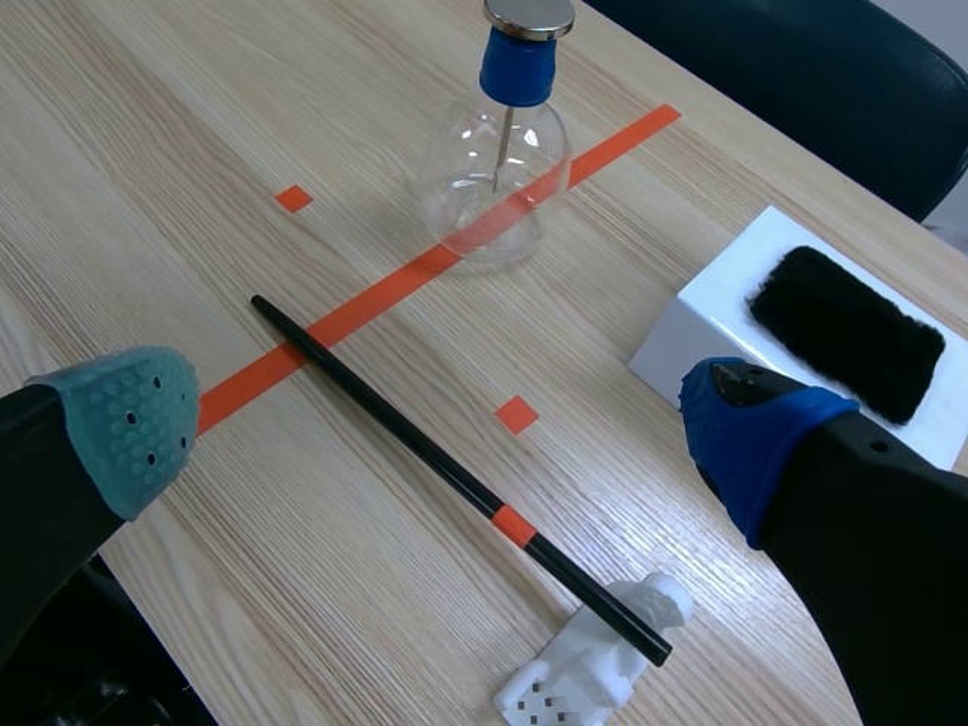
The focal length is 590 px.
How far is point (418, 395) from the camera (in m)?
0.35
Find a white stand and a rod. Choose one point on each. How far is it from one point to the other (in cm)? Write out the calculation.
White stand: at (583, 676), depth ~ 25.4 cm
Rod: at (646, 642), depth ~ 26.2 cm
Difference across the image ~ 3.2 cm
Depth difference = 26.2 - 25.4 = 0.8 cm
Straight-line distance = sqrt(difference across the image**2 + depth difference**2) = sqrt(3.2**2 + 0.8**2) = 3.3 cm
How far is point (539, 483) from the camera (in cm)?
33.3
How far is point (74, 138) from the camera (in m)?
0.41
